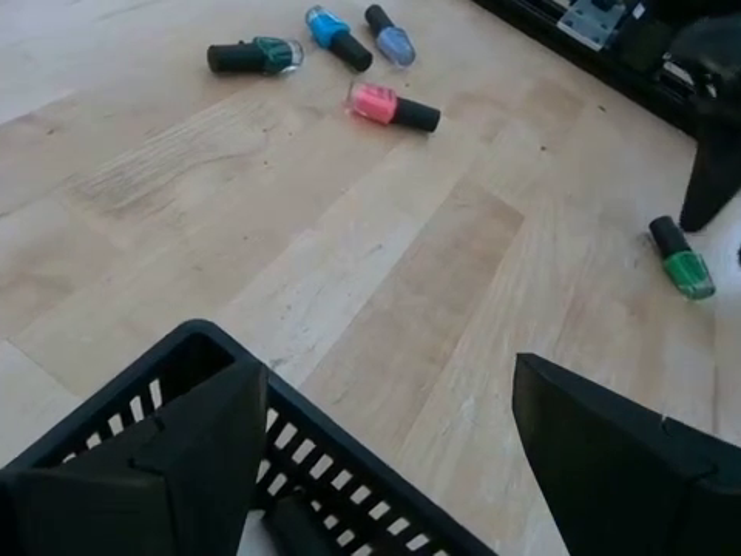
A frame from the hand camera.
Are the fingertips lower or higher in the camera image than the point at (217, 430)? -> higher
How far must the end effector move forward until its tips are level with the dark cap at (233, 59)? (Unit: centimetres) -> about 23.3 centimetres
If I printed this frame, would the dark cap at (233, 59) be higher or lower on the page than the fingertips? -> higher
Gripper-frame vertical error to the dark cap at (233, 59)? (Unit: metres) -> 0.080 metres up
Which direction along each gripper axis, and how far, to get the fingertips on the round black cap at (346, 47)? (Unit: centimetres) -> 0.8 centimetres left; 9.2 centimetres up; 29.2 centimetres forward
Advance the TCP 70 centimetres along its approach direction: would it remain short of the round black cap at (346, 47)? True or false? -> false
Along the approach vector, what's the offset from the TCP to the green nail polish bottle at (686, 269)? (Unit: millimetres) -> about 213 millimetres
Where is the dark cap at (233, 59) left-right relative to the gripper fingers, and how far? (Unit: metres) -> 0.077 metres left
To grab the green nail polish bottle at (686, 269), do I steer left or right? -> right
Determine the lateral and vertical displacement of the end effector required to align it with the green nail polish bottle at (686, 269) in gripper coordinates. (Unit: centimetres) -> 21.5 centimetres right; 4.7 centimetres down
